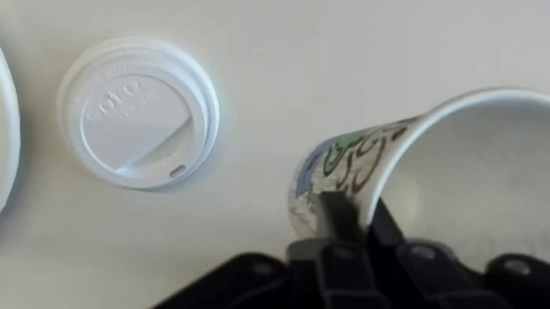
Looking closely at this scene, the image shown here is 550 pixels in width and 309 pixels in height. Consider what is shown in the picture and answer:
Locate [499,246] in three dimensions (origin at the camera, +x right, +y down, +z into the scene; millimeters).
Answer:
(81, 34, 210)

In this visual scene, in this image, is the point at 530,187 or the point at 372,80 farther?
the point at 372,80

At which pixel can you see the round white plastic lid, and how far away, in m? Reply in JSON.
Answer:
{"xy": [139, 113], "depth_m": 0.310}

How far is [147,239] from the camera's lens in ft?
1.194

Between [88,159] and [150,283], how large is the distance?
10.8 centimetres

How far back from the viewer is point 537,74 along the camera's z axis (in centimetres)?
34.9

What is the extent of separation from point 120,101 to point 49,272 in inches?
5.43

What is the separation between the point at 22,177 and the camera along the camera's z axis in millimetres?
335

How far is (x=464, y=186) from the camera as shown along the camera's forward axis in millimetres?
213

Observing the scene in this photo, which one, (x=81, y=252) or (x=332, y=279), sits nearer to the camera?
(x=332, y=279)

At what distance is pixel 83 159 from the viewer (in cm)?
31.6

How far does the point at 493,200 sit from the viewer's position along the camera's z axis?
0.683 feet

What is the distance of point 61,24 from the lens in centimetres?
30.0

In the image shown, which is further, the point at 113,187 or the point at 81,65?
the point at 113,187

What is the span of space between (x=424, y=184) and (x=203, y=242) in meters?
0.187

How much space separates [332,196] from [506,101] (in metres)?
0.061

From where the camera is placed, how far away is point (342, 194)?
6.51 inches

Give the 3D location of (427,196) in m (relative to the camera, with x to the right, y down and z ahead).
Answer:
(0.059, 0.016, 0.223)
